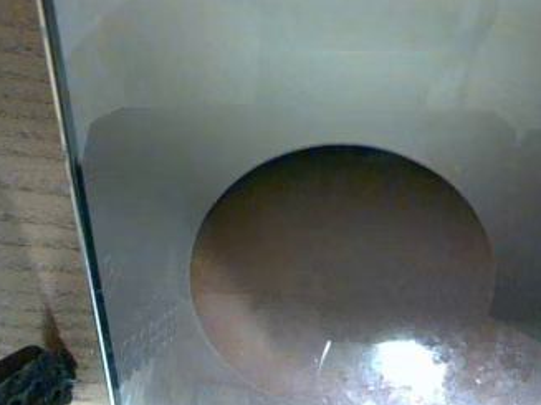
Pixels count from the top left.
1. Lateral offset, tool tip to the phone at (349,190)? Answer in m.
right 0.007
